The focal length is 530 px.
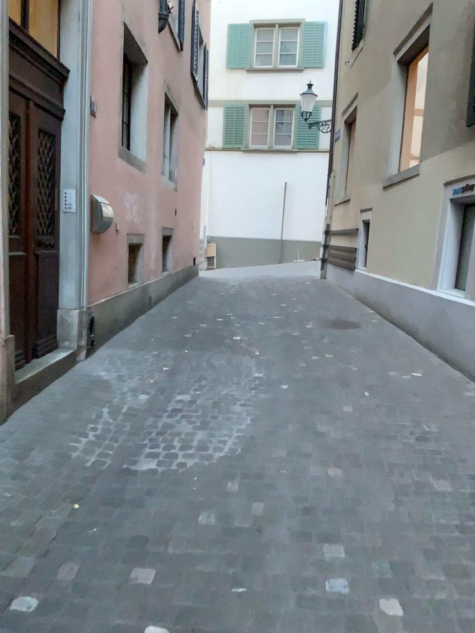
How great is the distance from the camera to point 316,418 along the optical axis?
3693 millimetres

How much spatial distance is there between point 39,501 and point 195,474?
0.79 m

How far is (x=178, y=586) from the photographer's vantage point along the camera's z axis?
2.01 m

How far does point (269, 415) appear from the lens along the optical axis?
3729 millimetres

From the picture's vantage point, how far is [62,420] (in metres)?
3.40

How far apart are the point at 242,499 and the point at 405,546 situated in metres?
0.78

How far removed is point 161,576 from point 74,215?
3.35m

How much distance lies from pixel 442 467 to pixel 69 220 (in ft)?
11.3

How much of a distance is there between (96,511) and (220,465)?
29.7 inches

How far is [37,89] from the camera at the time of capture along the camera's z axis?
3.78 meters

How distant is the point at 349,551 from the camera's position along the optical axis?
224 cm

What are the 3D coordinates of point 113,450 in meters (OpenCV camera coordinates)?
(-0.72, 0.82, 3.11)

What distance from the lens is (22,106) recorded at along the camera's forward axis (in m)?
3.47

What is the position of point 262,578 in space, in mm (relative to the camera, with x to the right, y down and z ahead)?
(100, 1046, 2059)

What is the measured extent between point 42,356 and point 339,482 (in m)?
2.37

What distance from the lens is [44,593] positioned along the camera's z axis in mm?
1956

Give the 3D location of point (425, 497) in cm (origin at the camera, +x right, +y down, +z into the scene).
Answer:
(96, 95, 268)

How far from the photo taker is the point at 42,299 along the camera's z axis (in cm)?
398
